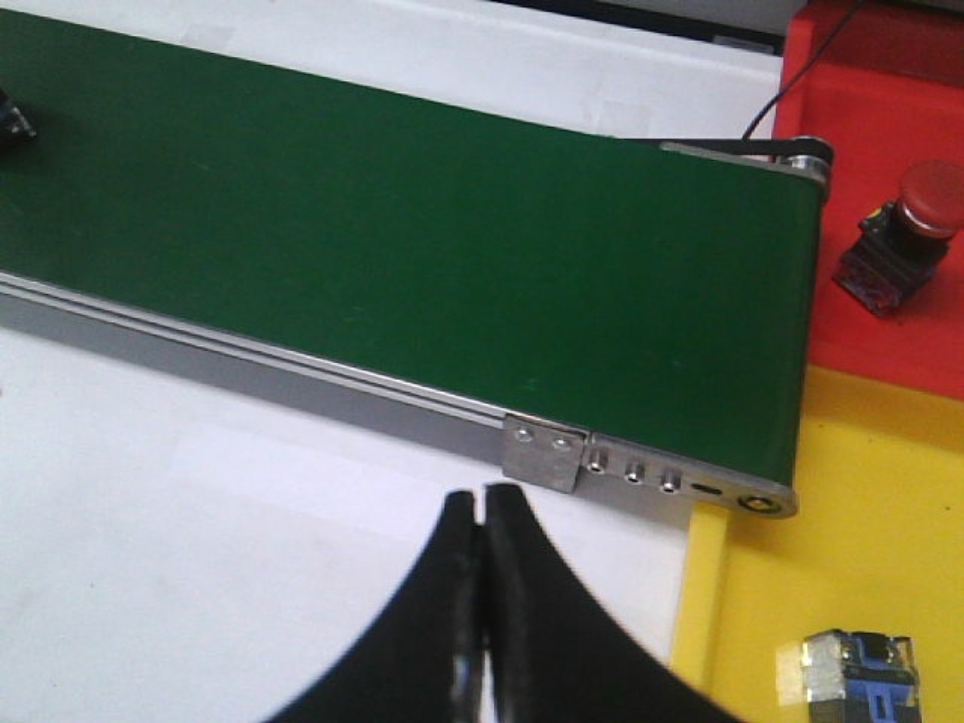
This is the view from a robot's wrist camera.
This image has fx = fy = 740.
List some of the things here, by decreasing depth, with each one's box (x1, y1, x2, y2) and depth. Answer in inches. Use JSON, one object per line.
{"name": "red tray", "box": [774, 0, 964, 399], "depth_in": 17.7}
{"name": "small black object", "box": [0, 89, 36, 146], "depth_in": 14.1}
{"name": "black block with red cap", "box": [833, 160, 964, 316], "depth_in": 13.6}
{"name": "yellow tray", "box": [672, 368, 964, 723], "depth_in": 12.9}
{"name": "green conveyor belt", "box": [0, 12, 822, 485], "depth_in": 12.3}

